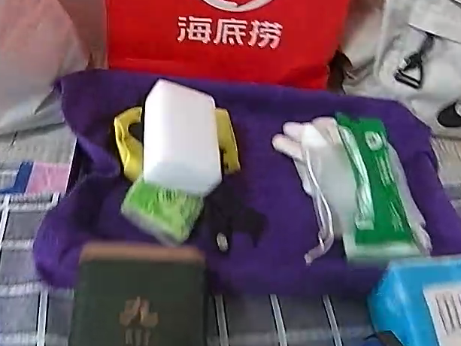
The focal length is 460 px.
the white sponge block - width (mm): 55
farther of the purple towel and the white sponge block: purple towel
